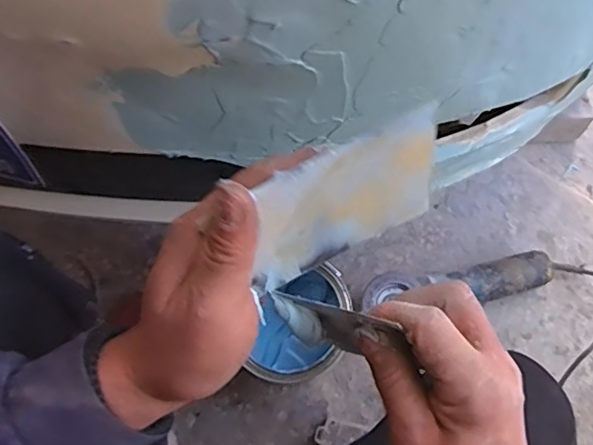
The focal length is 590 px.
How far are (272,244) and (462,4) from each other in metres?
0.19

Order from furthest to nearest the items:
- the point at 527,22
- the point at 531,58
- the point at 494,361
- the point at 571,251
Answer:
the point at 571,251
the point at 531,58
the point at 527,22
the point at 494,361

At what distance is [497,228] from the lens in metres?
0.91

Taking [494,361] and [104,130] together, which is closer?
[494,361]

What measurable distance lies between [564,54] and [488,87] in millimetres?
68

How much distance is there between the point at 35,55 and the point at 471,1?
27.1 cm

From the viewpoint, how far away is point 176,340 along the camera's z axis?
294 millimetres

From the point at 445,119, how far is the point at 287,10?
19.7 centimetres

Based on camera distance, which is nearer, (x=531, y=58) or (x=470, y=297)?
(x=470, y=297)

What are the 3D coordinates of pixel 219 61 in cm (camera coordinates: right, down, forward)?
(-4.7, -10.0, 36.3)

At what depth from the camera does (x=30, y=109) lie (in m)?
0.43

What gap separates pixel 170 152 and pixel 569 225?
2.222 feet

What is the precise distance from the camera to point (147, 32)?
337 millimetres

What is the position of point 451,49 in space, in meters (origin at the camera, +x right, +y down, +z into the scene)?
(0.105, -0.117, 0.385)

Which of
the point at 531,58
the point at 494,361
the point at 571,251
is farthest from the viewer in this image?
the point at 571,251

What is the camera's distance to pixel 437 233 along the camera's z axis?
0.93 m

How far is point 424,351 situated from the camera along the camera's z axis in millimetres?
318

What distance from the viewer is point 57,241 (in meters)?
0.94

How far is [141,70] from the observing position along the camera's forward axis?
0.38m

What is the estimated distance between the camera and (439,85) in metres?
0.42

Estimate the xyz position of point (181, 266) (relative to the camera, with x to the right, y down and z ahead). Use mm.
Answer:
(-55, 21, 293)

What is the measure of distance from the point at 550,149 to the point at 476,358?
73.4cm

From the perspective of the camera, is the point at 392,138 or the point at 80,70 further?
the point at 80,70
